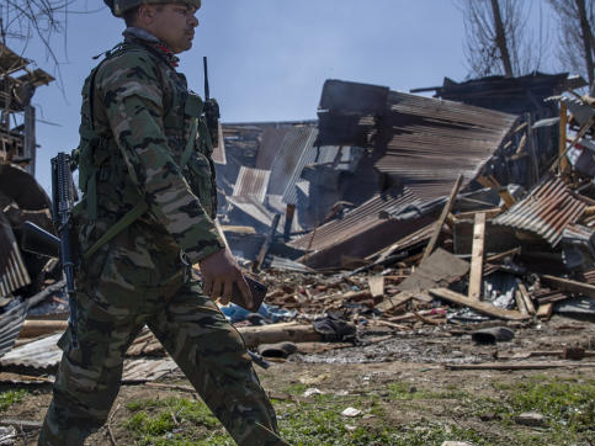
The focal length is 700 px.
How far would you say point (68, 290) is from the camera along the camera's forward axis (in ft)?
8.06

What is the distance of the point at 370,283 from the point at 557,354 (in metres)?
3.98

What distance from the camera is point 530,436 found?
345 cm

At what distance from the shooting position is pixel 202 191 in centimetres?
249

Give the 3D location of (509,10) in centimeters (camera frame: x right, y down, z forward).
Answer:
(758, -769, 2619)

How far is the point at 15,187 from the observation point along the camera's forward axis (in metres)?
10.9

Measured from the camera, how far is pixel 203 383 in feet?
7.77

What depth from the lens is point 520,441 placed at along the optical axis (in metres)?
3.38

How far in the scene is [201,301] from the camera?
2.42m

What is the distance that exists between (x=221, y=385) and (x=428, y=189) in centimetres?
1242

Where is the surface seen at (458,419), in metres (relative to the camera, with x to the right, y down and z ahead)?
(0.83, 1.02, 3.77)

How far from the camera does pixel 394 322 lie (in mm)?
8690

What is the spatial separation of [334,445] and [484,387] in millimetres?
1532

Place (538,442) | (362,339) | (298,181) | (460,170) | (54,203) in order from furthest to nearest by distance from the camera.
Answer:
(298,181) → (460,170) → (362,339) → (538,442) → (54,203)

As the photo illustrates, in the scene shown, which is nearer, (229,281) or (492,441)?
(229,281)

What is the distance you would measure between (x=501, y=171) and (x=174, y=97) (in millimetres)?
13762

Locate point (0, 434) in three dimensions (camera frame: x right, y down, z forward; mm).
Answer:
(-1750, 1247, 3996)

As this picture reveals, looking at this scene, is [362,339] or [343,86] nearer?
[362,339]

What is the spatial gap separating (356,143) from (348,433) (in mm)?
13705

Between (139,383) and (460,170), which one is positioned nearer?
(139,383)

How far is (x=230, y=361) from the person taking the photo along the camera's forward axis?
234cm

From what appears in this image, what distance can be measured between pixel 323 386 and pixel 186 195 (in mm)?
3124

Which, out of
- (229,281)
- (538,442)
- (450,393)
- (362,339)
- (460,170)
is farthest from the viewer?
(460,170)
